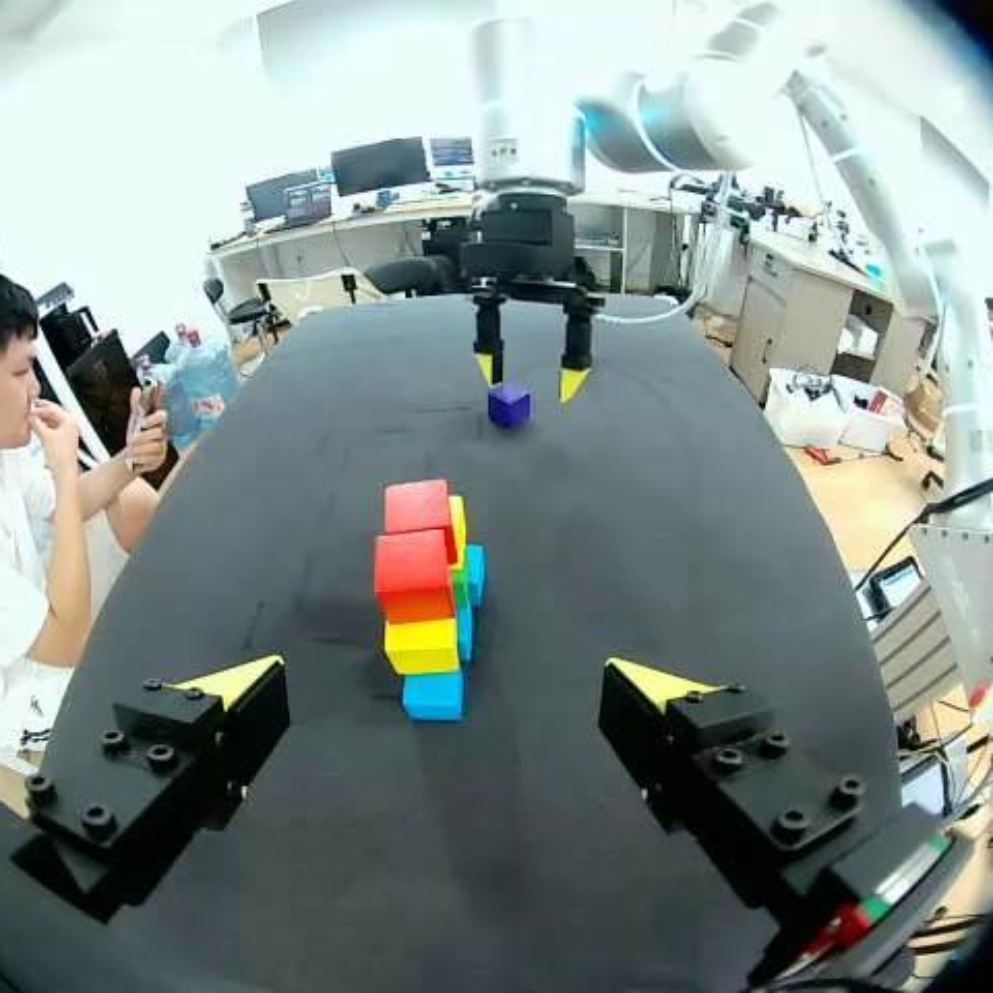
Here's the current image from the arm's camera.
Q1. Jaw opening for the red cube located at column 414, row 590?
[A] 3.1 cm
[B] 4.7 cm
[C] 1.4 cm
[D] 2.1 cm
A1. A

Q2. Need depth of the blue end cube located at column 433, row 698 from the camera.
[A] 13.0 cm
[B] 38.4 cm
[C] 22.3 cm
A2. C

